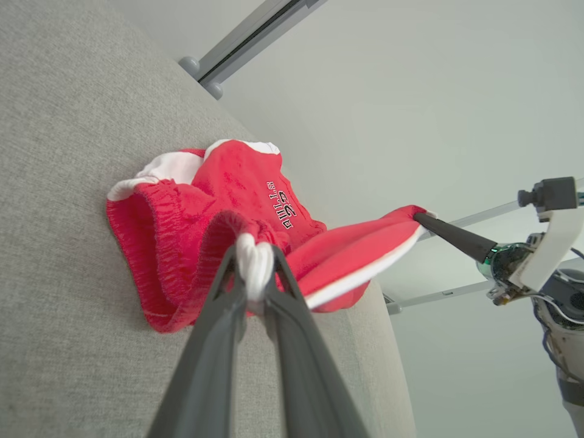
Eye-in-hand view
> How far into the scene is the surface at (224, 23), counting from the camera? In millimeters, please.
around 549 mm
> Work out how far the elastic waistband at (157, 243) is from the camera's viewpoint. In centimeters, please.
around 15.0 cm
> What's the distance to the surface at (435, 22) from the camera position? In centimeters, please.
around 60.1 cm
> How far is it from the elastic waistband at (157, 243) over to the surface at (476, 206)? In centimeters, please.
around 124.7 cm
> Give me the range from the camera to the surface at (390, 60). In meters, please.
around 0.655 m
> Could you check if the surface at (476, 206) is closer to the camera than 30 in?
no
